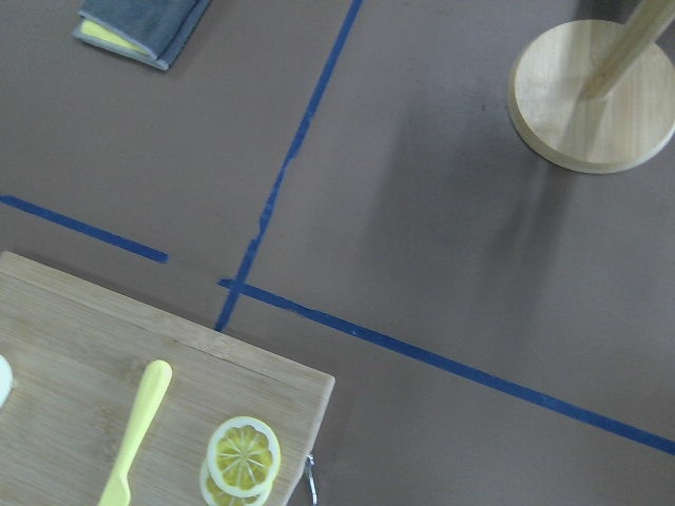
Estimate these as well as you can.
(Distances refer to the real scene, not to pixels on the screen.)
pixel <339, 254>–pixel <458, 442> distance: 18.4 cm
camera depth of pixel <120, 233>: 46.2 cm
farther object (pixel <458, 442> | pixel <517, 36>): Pixel <517, 36>
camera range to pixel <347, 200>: 44.7 cm
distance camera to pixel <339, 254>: 43.6 cm
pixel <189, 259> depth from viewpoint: 44.9 cm
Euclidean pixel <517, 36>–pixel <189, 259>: 37.8 cm
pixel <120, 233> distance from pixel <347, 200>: 21.7 cm
